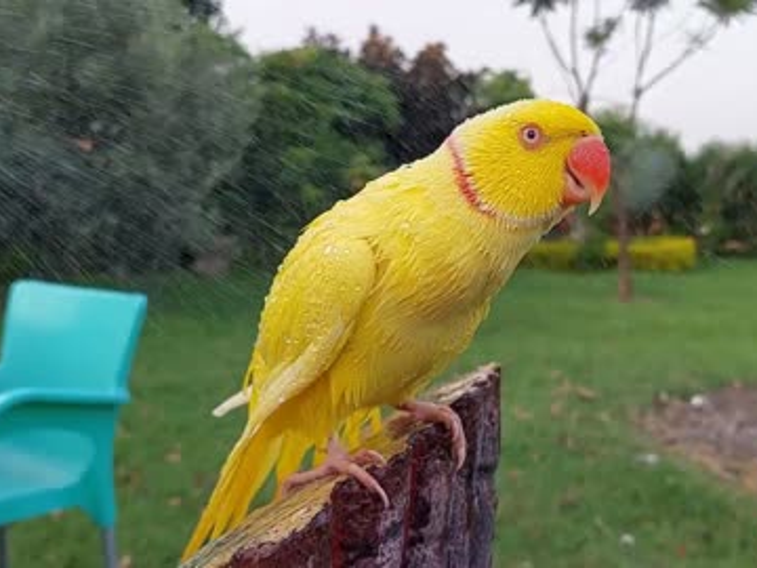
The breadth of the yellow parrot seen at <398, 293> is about 7.7 cm.
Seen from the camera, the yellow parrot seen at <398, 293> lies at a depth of 71.4 cm.
